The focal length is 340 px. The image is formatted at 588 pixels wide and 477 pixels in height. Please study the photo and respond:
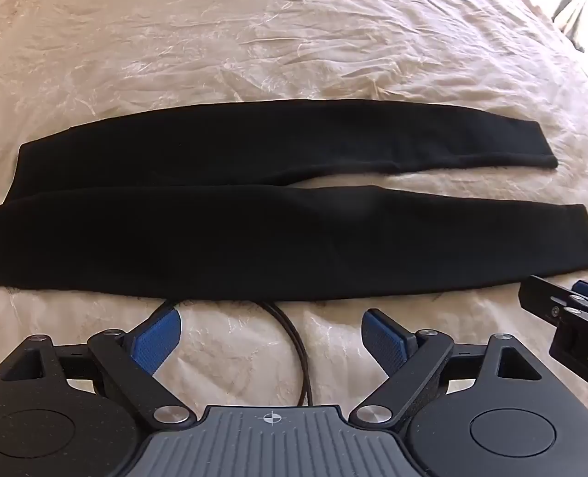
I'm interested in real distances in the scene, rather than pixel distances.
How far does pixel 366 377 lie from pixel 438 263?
13.5 cm

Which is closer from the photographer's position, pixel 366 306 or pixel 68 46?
pixel 366 306

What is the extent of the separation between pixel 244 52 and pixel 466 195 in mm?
393

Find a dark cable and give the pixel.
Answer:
(301, 354)

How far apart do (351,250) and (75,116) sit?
1.517ft

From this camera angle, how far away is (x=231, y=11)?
553 mm

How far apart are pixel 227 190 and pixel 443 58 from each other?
1.460ft

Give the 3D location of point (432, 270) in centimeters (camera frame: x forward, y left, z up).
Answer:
(31.8, -13.9, -3.2)

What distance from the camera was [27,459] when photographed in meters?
0.04

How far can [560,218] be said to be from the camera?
1.113 feet

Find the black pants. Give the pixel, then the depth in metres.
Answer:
(229, 203), 0.340 metres

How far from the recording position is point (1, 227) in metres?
0.33

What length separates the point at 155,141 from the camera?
0.40 m

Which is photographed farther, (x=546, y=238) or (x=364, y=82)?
(x=364, y=82)

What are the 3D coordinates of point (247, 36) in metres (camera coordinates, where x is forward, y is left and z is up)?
(0.502, 0.076, 0.347)

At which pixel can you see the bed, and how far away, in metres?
[274, 44], 0.488 metres

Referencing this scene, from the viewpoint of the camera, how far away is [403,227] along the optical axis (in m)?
0.34

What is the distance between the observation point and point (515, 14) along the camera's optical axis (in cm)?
63.0

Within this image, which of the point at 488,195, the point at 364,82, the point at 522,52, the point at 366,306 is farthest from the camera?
the point at 522,52

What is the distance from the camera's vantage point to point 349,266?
0.32 m
